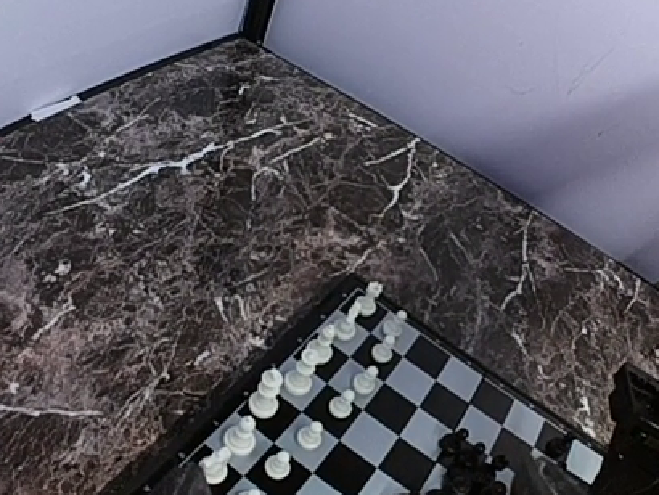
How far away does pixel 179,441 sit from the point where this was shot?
About 12.8 inches.
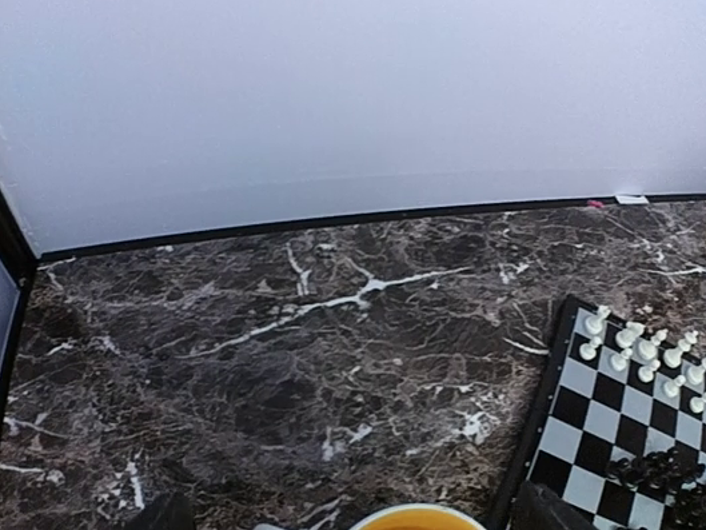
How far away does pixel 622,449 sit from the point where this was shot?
About 12.3 inches.
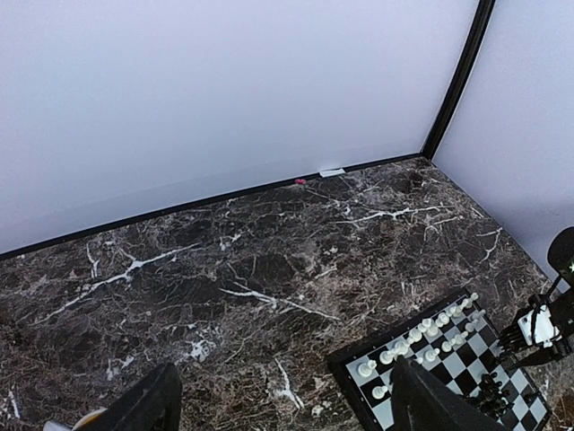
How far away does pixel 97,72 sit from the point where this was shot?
About 12.7 inches.
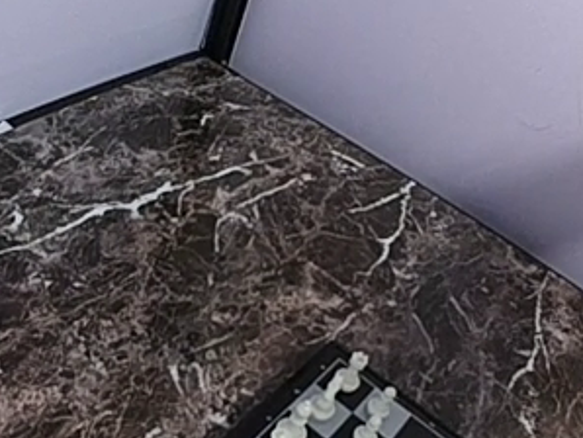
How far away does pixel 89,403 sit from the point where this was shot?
About 15.3 inches.
